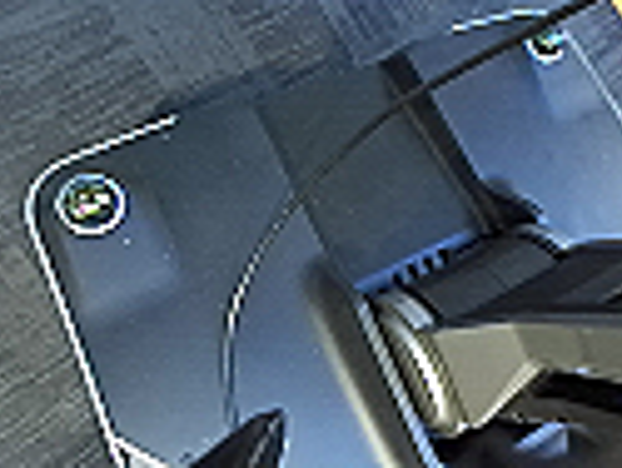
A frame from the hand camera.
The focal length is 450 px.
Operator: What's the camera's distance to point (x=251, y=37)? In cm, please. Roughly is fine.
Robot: 74 cm
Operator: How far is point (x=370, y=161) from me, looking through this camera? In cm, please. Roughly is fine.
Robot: 48 cm
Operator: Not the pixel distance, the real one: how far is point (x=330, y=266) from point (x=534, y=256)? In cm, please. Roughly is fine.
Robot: 17 cm
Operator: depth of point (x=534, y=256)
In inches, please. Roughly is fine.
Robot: 14 in
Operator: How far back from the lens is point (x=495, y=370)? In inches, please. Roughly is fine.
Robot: 11 in
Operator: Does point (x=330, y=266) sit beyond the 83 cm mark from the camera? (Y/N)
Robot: N
